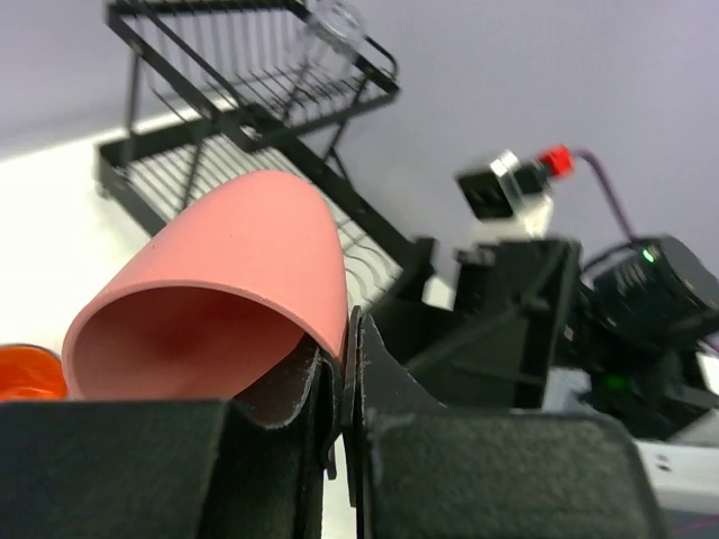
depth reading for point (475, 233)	32 centimeters
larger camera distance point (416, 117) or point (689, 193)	point (416, 117)
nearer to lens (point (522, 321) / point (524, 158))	point (522, 321)
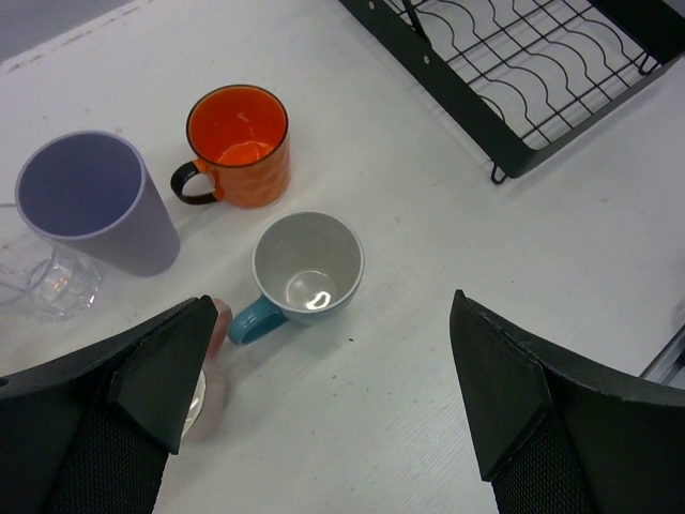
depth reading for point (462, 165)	46 centimeters
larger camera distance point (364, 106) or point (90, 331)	point (364, 106)
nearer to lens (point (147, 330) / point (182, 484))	point (147, 330)
